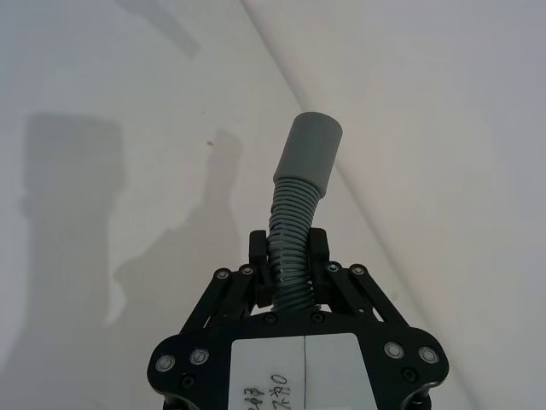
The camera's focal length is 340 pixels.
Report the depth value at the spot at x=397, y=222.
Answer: ~34.7 centimetres.
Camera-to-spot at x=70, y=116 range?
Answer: ~19.1 centimetres.
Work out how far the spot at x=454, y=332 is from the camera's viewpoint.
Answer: ~34.9 centimetres.
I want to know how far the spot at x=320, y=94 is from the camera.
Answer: ~32.9 centimetres.
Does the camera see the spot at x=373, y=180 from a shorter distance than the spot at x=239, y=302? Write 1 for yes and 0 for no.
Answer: 0
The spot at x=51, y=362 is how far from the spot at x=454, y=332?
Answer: ~35.6 centimetres.
